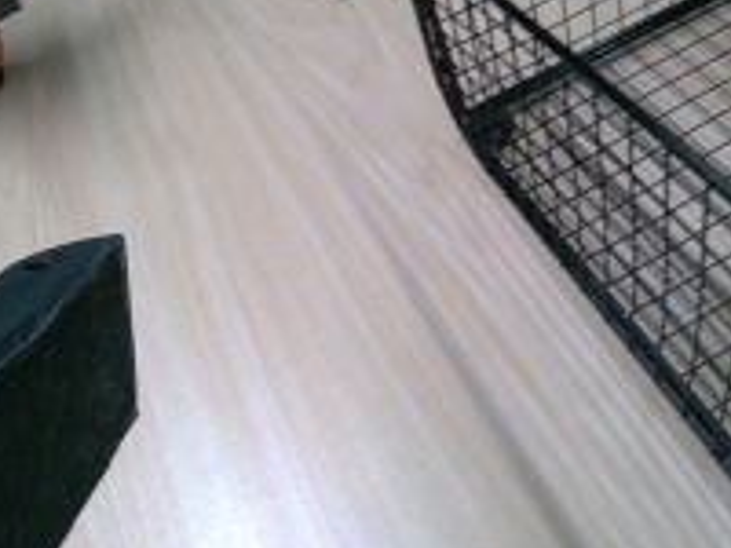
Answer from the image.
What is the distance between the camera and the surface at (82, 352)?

8.2 cm

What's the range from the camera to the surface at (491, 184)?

30.6 cm

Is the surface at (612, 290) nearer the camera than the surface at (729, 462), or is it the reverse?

the surface at (729, 462)

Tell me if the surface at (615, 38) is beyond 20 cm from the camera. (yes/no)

yes

